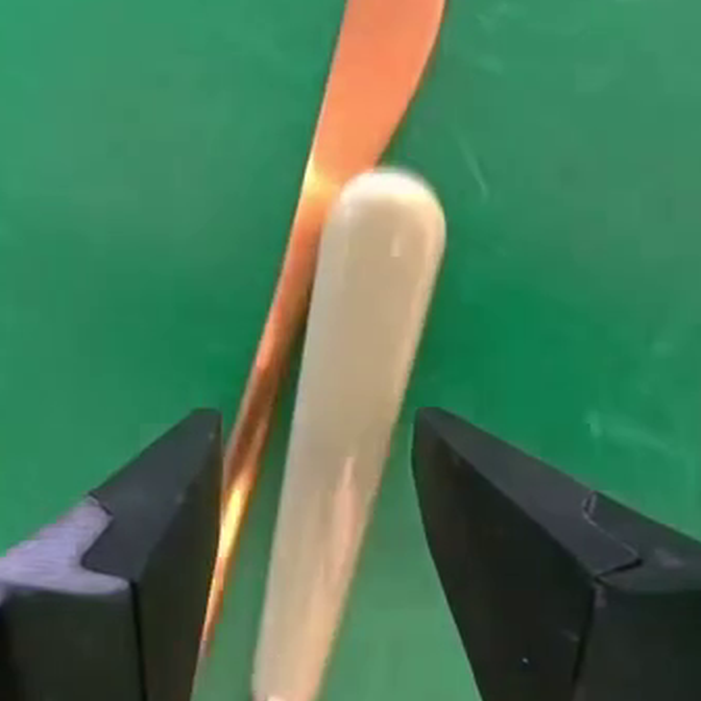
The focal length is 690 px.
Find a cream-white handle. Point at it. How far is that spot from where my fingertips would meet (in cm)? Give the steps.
Where the fingertips would meet: at (336, 449), depth ~ 10.9 cm
Cream-white handle: at (382, 245), depth ~ 10.6 cm
Ahead = object depth - fingertip depth = 10.6 - 10.9 = -0.3 cm
Right of the fingertips ~ 0.7 cm
Down from the fingertips ~ -3.2 cm
Total distance = sqrt(ahead**2 + right**2 + down**2) = sqrt((-0.3)**2 + 0.7**2 + (-3.2)**2) = 3.3 cm
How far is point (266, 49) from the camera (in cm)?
11.4
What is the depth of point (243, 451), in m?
0.127
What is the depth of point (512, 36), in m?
0.107
